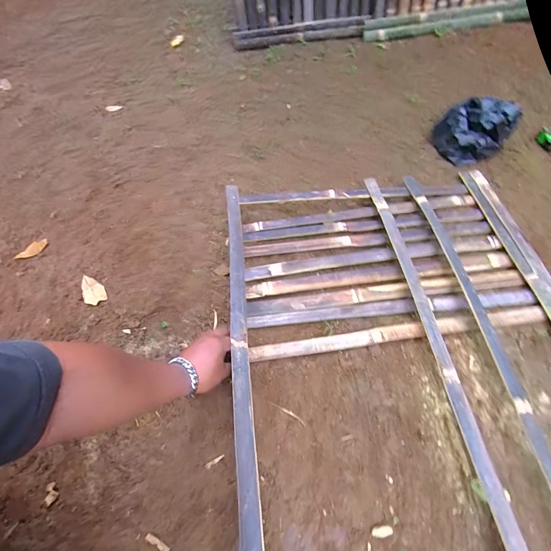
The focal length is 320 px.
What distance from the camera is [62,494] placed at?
0.509 m

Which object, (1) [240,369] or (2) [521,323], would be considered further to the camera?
(2) [521,323]

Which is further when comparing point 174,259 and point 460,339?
point 174,259

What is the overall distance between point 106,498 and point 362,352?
0.491 meters

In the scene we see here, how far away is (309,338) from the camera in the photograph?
633 mm

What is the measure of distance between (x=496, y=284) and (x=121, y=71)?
147.6cm

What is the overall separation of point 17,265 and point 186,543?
0.716 m

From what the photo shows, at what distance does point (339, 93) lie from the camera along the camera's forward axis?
107.2 centimetres

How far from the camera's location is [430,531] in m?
0.464

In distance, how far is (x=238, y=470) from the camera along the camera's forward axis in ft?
1.499

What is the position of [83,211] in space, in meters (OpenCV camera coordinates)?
(-0.517, -0.173, 0.860)

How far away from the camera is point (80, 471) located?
1.737 feet

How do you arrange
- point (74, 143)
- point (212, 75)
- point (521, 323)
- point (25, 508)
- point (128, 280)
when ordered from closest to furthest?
point (25, 508)
point (521, 323)
point (128, 280)
point (74, 143)
point (212, 75)

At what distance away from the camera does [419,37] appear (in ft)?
3.942

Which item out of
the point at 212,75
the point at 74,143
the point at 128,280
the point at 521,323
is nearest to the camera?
the point at 521,323

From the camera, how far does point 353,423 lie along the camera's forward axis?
0.539m

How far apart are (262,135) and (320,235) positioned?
0.414 m

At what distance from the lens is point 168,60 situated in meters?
1.246

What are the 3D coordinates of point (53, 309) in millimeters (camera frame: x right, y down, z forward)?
(-492, 75, 706)

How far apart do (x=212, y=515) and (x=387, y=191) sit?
0.759m

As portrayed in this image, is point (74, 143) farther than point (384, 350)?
Yes

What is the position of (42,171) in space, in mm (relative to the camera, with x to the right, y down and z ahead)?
(-716, -320, 978)

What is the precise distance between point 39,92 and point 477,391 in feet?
5.638
